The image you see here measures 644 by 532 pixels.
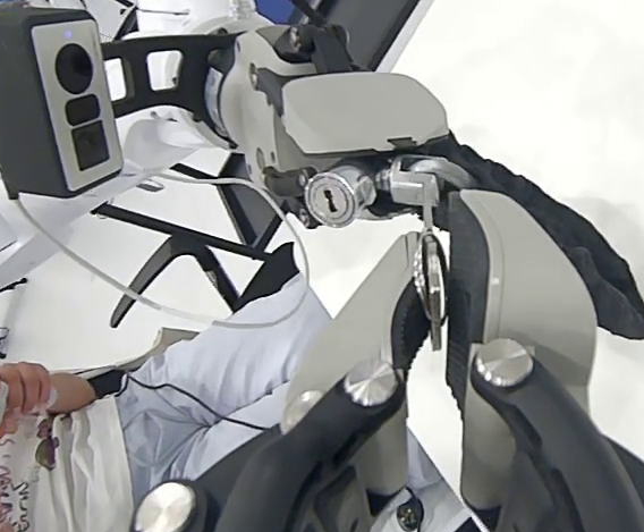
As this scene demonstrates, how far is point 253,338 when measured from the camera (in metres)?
0.877

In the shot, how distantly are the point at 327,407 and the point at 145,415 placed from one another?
879 millimetres

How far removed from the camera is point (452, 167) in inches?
6.96

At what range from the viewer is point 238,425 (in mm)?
821

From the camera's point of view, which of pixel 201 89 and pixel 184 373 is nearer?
pixel 201 89

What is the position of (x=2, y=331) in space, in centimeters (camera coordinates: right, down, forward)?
(-222.2, 44.9, 440.5)

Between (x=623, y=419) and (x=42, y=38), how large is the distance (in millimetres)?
397

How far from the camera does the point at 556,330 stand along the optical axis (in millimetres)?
95

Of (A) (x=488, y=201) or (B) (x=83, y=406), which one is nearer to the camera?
(A) (x=488, y=201)

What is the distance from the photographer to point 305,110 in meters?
0.192

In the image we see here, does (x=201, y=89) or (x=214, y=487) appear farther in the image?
(x=201, y=89)

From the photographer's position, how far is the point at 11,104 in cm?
22.2

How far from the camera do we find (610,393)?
372mm

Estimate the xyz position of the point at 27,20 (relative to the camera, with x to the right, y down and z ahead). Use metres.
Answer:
(-0.101, -0.085, 0.205)

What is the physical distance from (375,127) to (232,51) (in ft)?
0.442

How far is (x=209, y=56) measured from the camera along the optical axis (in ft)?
0.973

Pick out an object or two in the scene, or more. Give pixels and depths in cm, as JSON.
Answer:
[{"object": "key", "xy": [429, 271], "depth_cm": 11.4}]

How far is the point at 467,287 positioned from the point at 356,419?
1.52 inches
